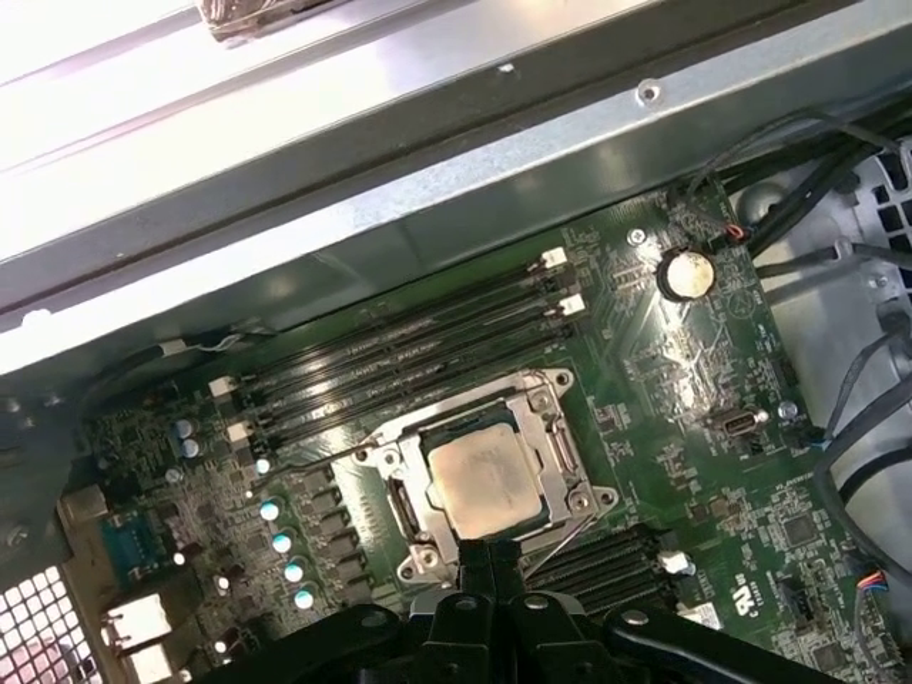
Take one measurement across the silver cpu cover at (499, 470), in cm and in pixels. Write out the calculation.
Physical size ≈ 8.2 cm
Endpoints: (393, 509), (573, 444)
Apparent size = √((573 - 393)² + (509 - 444)²) = 191 px
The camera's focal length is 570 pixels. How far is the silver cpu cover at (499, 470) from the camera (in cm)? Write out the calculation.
Depth = focal length · physical size / apparent size = 570 · 8.2 / 191 = 24.5 cm
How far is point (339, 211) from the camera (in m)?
0.10
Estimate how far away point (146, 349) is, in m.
0.20
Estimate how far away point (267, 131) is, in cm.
27.0
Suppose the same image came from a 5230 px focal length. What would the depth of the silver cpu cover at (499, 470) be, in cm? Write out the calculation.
Depth = focal length · physical size / apparent size = 5230 · 8.2 / 191 = 224.5 cm
